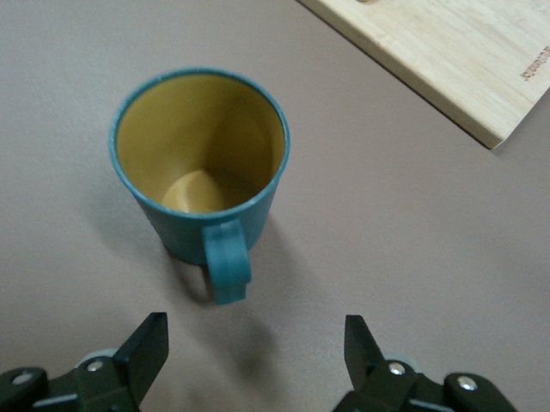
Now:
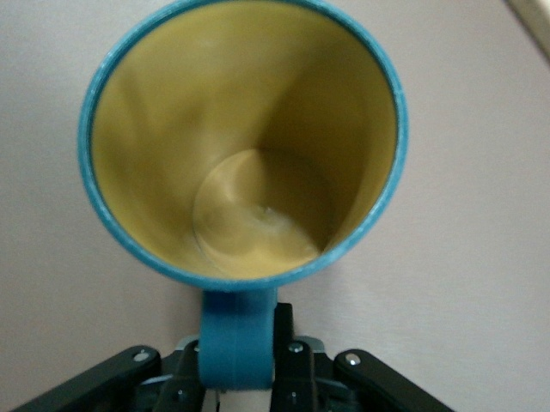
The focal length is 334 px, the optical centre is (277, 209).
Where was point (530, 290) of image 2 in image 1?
[422, 214]
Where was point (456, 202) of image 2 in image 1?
[357, 171]
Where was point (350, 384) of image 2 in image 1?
on the gripper
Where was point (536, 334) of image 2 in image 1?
[435, 240]
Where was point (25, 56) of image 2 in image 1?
[2, 150]
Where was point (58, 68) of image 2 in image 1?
[33, 152]
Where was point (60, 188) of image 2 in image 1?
[60, 239]
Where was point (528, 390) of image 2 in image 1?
[442, 277]
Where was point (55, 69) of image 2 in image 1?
[31, 153]
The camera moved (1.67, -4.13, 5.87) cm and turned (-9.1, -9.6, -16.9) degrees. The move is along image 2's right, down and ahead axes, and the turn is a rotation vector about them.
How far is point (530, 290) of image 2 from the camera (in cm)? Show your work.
In image 1: (422, 214)
Lens distortion: small
Without the rotation = (422, 214) rotated by (9.1, 9.6, 16.9) degrees = (493, 214)
Shift in y = 214 - 290 = -76 px
Pixels from centre = 214 - 209 = 5 px
Depth = (focal length · move down - pixels from centre · move ahead) / shift = (334 · (-4.13) - 5 · 5.87) / (-76) = (-1379.42 - 29.35) / (-76) = -1408.77 / (-76) = 18.5 cm
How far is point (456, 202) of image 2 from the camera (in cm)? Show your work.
In image 1: (357, 171)
Lens distortion: small
Without the rotation = (357, 171) rotated by (9.1, 9.6, 16.9) degrees = (438, 149)
Shift in y = 149 - 202 = -53 px
Pixels from centre = 149 - 209 = -60 px
Depth = (focal length · move down - pixels from centre · move ahead) / shift = (334 · (-4.13) - (-60) · 5.87) / (-53) = (-1379.42 - (-352.2)) / (-53) = -1027.22 / (-53) = 19.4 cm
